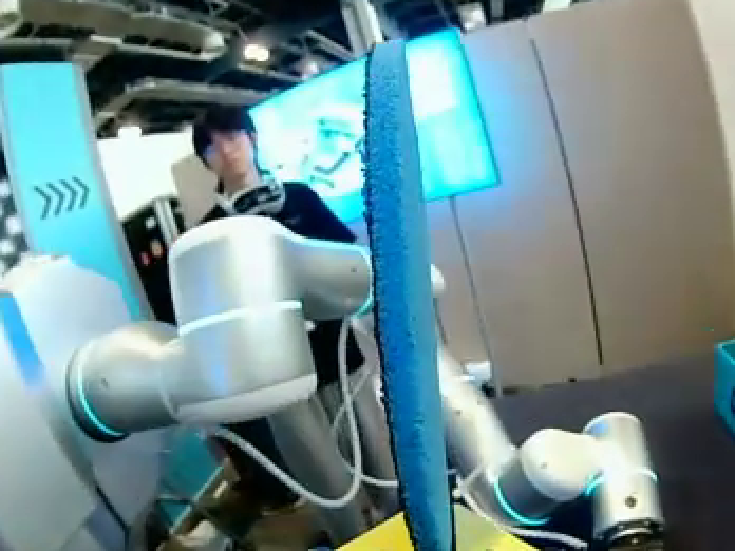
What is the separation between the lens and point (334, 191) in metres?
1.88

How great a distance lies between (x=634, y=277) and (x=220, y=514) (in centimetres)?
245.1

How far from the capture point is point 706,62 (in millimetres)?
1151

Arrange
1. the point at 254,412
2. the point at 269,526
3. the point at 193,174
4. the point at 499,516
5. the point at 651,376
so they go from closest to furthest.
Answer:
the point at 254,412, the point at 499,516, the point at 651,376, the point at 269,526, the point at 193,174

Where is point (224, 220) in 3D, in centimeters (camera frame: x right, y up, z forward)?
(-13.1, 5.3, 39.3)

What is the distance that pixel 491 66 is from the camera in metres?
1.78

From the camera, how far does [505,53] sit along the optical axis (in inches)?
67.74

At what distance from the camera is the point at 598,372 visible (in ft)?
6.42

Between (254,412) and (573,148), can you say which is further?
(573,148)

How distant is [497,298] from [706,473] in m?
1.60

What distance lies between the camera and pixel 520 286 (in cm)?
201.9

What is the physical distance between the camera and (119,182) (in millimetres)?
3011

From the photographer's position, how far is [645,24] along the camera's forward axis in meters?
1.28

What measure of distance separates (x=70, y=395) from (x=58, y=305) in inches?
4.15

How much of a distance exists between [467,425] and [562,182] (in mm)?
1526

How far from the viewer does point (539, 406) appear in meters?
0.89

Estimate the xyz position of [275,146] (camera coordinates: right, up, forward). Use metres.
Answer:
(-0.420, 0.581, 1.915)

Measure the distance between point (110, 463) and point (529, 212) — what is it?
6.091 ft

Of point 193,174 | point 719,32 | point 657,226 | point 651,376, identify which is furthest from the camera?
point 193,174

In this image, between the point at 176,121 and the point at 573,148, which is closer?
the point at 573,148

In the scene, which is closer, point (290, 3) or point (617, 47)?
point (617, 47)

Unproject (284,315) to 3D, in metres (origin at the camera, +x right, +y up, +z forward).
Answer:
(-0.076, -0.035, 0.399)

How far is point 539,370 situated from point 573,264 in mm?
594
